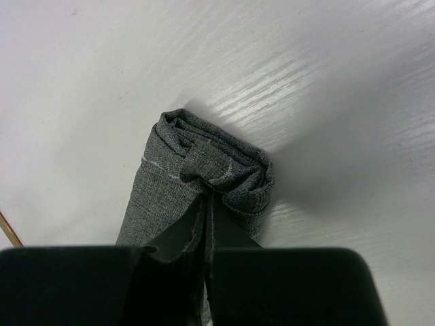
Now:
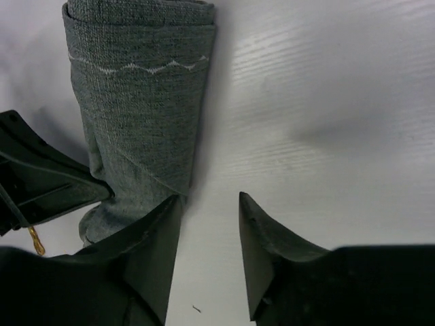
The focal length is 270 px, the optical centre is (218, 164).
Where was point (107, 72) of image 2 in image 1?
moved
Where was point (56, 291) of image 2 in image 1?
on the gripper
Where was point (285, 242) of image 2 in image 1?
on the gripper
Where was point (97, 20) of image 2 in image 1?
moved
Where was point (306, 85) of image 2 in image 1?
[362, 197]
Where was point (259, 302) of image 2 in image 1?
on the gripper
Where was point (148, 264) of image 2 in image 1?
on the gripper
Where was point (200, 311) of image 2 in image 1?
out of view
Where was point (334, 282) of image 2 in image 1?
on the gripper
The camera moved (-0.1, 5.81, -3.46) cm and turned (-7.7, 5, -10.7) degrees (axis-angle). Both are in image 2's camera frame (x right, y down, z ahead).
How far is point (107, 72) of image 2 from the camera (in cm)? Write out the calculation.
Same point in image 1: it moved, so can't triangulate
Estimated depth ≈ 15.4 cm
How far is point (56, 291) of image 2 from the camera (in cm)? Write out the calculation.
Same point in image 1: it moves with the camera, so can't triangulate
Estimated depth ≈ 4.2 cm
